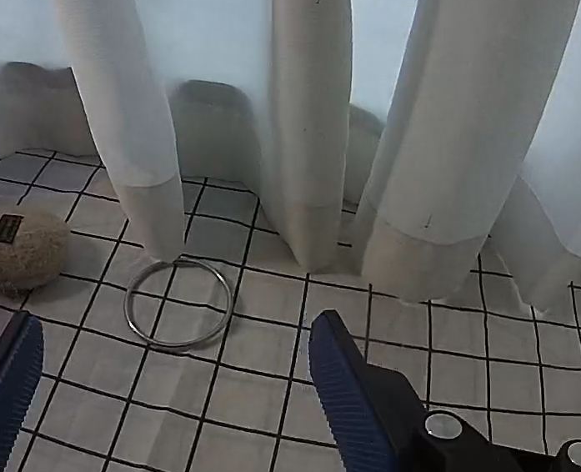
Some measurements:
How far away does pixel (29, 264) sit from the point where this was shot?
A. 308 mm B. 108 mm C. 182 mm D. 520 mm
A
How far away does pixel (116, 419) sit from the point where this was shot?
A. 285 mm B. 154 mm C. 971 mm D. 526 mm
A
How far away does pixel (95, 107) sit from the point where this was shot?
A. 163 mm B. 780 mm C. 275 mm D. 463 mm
C
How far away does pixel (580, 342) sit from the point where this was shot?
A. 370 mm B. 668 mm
A
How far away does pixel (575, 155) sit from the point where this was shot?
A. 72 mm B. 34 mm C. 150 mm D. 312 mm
D
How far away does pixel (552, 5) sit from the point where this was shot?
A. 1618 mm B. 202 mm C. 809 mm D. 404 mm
B
